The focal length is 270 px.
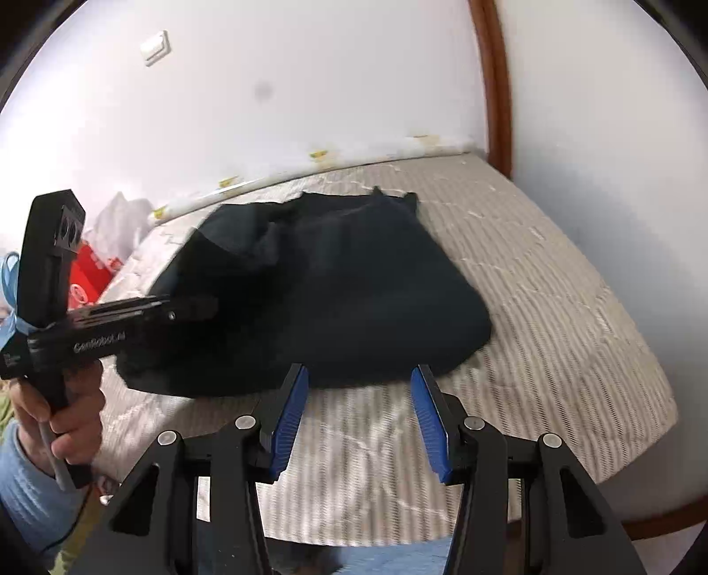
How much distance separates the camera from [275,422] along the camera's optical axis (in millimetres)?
75

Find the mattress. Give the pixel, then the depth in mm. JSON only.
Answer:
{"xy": [553, 310], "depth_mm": 219}

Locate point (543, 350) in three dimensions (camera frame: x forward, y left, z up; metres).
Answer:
(0.195, -0.160, -0.042)

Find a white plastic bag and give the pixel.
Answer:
(120, 221)

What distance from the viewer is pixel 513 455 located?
0.207ft

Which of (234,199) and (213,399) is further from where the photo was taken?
(234,199)

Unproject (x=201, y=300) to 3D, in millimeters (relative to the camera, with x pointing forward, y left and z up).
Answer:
(164, 107, 1)

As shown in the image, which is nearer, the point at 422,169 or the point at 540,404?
the point at 540,404

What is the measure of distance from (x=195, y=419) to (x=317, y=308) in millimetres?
158

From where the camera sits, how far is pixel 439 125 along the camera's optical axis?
54.2 cm

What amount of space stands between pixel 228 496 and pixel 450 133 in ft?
2.38

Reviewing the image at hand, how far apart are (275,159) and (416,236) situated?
1.647ft

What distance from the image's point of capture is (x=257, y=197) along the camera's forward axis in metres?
0.55

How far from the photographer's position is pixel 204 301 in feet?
0.54

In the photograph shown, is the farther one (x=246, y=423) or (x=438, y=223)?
(x=438, y=223)

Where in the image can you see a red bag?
[91,279]

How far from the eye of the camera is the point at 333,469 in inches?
6.52

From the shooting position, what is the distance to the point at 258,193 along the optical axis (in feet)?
1.85

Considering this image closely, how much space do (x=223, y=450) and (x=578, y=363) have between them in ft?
0.84

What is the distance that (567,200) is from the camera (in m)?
0.39

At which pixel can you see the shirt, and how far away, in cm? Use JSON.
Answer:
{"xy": [345, 288], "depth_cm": 25.0}
